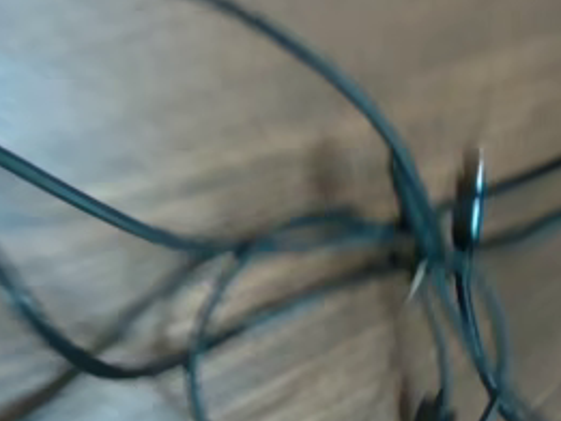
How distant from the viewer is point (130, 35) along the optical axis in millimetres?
213

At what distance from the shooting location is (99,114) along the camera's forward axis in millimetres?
209

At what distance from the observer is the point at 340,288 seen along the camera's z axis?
0.259m

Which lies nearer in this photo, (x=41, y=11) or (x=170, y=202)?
(x=41, y=11)

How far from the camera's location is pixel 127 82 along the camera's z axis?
213mm

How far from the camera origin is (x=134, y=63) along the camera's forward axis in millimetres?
213

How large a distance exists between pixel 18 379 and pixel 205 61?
0.363 feet

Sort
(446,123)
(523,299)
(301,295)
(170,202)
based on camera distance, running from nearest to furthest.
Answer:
(170,202), (301,295), (446,123), (523,299)

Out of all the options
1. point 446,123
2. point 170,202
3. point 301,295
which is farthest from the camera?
point 446,123

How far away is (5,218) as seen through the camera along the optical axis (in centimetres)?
19.7

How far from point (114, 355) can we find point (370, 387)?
4.14 inches

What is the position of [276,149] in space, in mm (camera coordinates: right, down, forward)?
(-1, -20, 241)

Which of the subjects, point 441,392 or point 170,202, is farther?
point 441,392

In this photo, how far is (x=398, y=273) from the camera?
0.897 ft

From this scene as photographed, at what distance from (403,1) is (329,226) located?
90 millimetres

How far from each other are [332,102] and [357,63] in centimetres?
1.8

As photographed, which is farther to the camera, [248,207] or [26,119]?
[248,207]

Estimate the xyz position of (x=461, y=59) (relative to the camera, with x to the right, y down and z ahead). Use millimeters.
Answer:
(74, -61, 284)

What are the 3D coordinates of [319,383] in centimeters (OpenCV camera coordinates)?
(1.5, 6.5, 25.7)

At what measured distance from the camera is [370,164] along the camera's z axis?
10.34 inches

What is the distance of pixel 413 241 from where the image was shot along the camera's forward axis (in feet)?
0.907

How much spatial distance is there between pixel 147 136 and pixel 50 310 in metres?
0.059

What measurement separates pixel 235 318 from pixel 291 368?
3.1 centimetres
